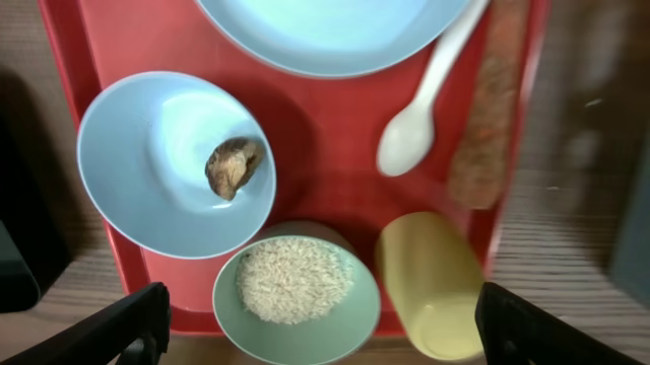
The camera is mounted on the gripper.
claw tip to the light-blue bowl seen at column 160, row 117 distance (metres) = 0.193
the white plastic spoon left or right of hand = right
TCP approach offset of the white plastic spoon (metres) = 0.146
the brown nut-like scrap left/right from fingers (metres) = 0.055 left
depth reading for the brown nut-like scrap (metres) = 0.210
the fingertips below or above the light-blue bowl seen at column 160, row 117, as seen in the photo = below
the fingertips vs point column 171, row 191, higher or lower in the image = lower
